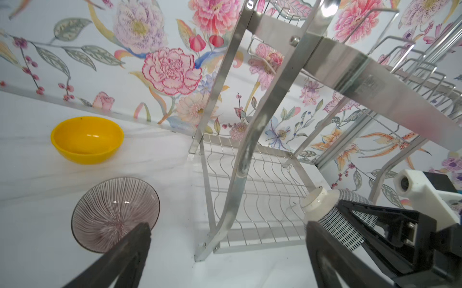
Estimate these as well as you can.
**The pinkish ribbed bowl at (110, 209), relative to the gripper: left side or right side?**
From what I can see, left.

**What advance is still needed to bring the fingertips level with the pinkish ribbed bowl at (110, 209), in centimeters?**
About 14.4 cm.

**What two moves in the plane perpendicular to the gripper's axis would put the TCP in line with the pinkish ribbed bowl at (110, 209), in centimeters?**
It's 20.5 cm to the left and 14.1 cm down in the gripper's frame.

